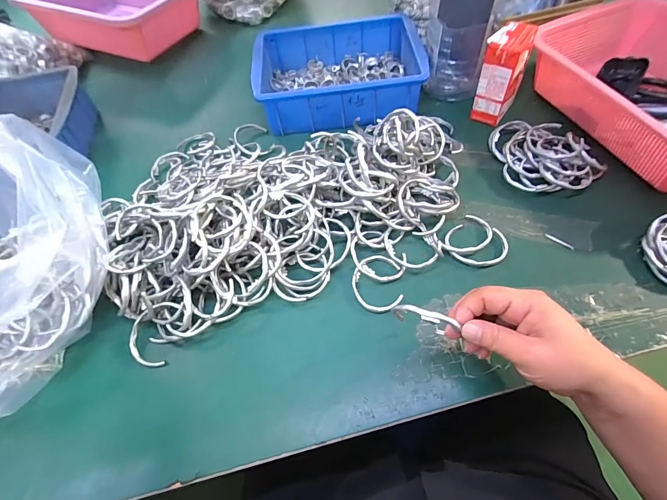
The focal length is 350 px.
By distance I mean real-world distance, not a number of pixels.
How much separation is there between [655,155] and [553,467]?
0.378 m

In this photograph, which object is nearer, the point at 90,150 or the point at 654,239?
the point at 654,239

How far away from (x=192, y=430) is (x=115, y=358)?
0.383 feet

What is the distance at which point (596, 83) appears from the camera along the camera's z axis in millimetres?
422

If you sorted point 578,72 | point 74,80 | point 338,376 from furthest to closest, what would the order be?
1. point 74,80
2. point 578,72
3. point 338,376

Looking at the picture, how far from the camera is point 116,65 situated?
2.243ft

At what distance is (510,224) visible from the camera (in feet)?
1.350

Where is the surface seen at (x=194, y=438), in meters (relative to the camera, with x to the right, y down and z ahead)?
(-0.126, 0.172, 0.320)

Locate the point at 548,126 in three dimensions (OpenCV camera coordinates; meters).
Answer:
(0.272, -0.156, 0.443)

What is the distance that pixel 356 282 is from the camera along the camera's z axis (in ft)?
1.272

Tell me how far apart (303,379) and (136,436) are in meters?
0.160

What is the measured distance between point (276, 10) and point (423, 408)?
2.554 feet

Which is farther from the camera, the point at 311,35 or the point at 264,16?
the point at 264,16

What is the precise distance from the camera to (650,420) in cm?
23.6

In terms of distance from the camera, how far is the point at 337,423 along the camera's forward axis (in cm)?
31.6

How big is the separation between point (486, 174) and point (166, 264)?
39.9cm

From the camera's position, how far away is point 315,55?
595 mm

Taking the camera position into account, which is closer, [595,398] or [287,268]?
[595,398]

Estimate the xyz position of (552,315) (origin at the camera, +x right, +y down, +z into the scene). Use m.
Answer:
(0.163, 0.049, 0.257)

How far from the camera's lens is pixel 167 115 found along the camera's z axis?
60.0 cm

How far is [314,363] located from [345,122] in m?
0.348

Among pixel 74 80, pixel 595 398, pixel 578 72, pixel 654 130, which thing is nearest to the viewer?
pixel 595 398

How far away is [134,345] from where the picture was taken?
366 mm
